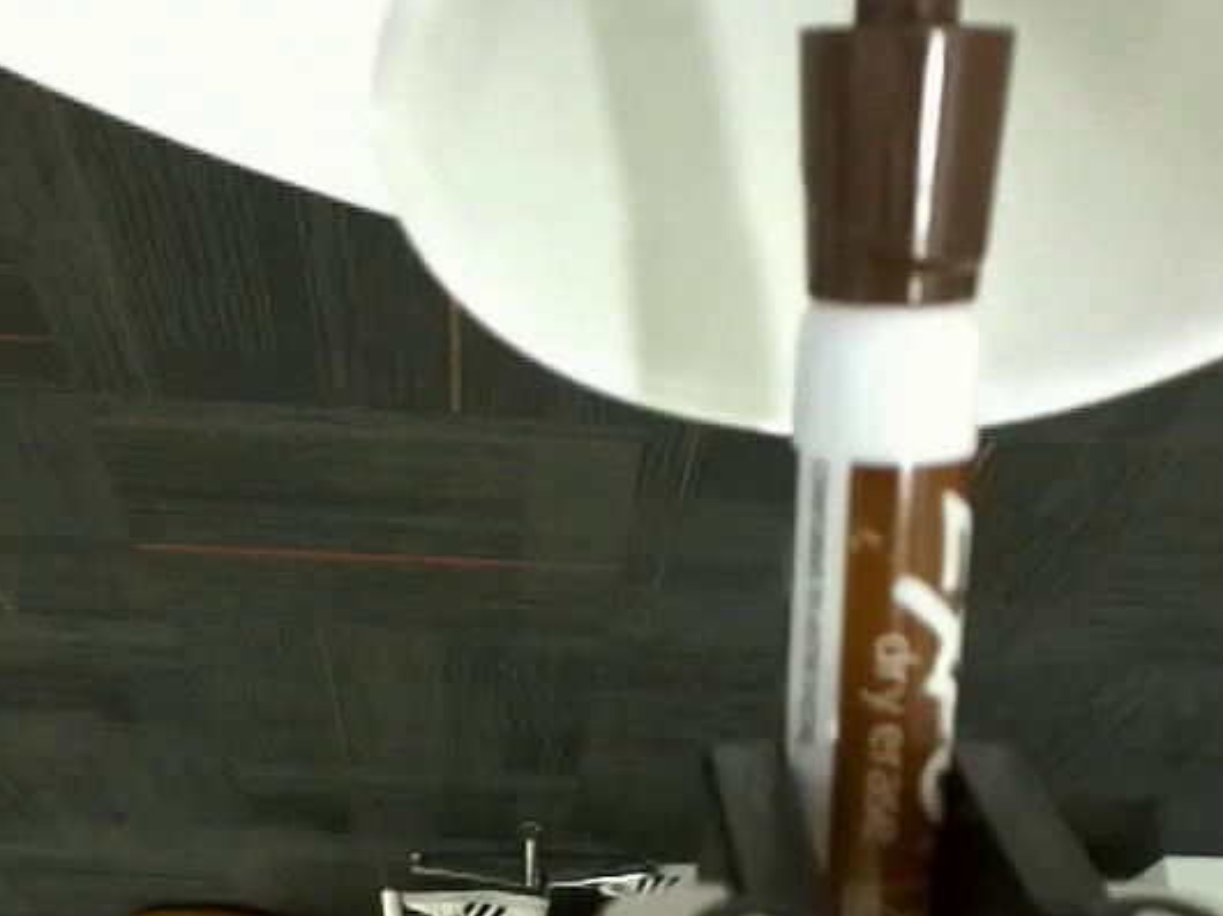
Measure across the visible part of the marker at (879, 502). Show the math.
Actual span ≈ 1.7 cm
Opposite edges: (796, 496), (969, 510)
Span in the image = √((969 − 796)² + (510 − 496)²) = 174 px
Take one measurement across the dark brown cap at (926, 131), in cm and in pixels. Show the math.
Actual span ≈ 1.8 cm
Opposite edges: (801, 131), (1000, 131)
Span in the image = 1000 − 801 = 199 px
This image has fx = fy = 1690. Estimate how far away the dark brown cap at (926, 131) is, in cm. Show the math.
Depth = focal length × actual span ÷ span in the image = 1690 × 1.8 ÷ 199 = 15.3 cm
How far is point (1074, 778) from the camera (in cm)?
326.9
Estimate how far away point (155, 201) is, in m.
1.642
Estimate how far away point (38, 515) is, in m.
2.274
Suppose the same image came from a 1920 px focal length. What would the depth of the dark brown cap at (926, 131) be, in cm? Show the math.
Depth = focal length × actual span ÷ span in the image = 1920 × 1.8 ÷ 199 = 17.4 cm
